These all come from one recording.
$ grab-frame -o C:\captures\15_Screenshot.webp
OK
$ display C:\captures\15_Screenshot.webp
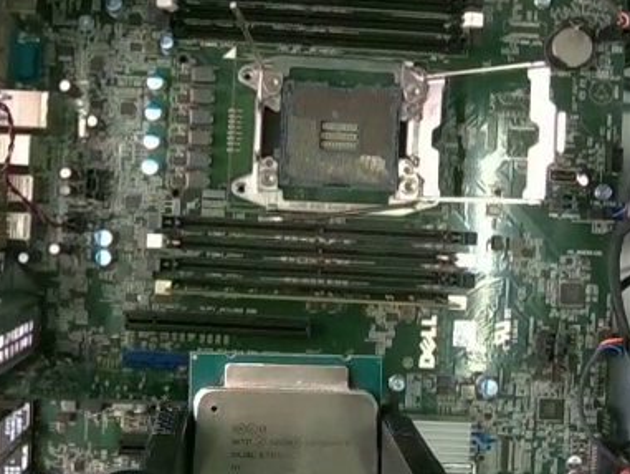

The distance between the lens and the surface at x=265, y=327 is 13 in.
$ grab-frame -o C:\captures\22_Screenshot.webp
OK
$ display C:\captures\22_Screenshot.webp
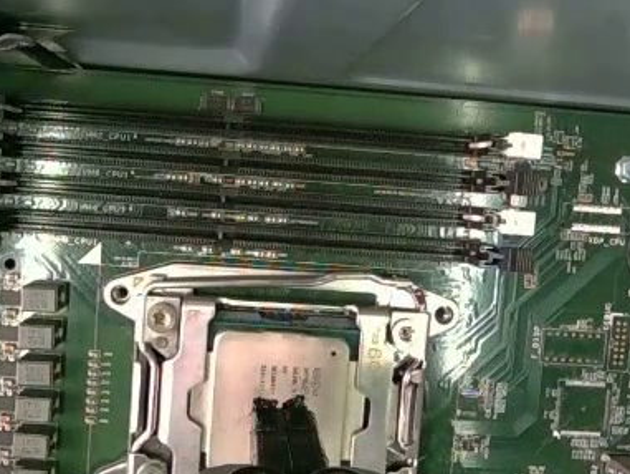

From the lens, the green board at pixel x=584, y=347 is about 8 in away.
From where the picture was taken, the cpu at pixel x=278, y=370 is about 7 in away.
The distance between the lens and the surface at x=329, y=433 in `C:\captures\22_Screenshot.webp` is 8 in.
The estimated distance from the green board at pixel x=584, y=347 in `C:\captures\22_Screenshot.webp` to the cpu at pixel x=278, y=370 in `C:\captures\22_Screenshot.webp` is 4 in.
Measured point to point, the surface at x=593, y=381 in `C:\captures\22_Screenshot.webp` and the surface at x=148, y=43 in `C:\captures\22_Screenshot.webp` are 6 in apart.
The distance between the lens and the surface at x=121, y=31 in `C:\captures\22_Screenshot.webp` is 6 in.
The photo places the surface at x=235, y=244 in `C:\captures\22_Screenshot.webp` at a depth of 7 in.
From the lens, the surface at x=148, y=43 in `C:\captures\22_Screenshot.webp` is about 7 in away.
